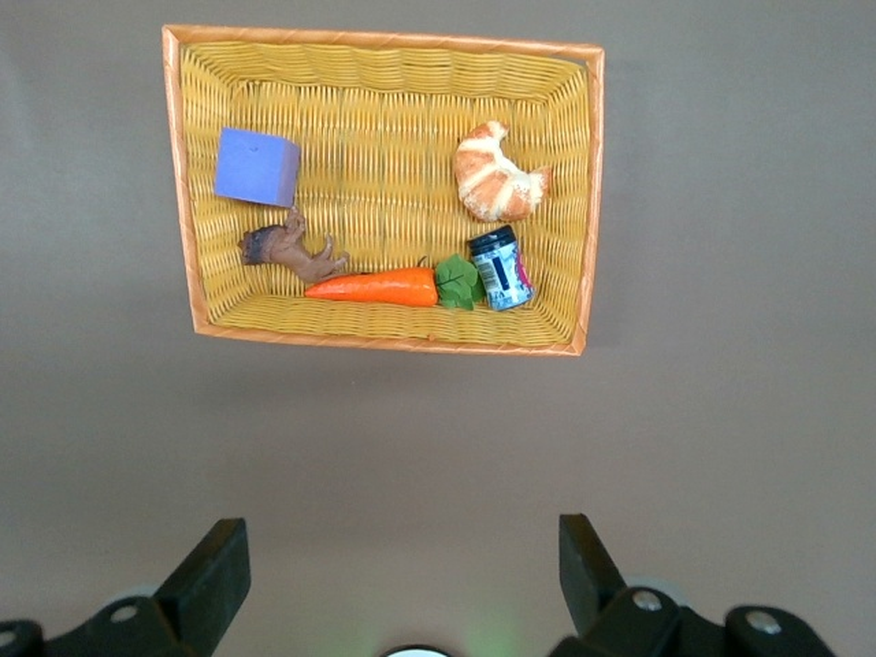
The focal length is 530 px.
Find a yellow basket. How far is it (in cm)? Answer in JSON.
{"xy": [378, 108], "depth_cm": 53.3}
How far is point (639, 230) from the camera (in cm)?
56.1
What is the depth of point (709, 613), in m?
0.664
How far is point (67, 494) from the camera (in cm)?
64.1
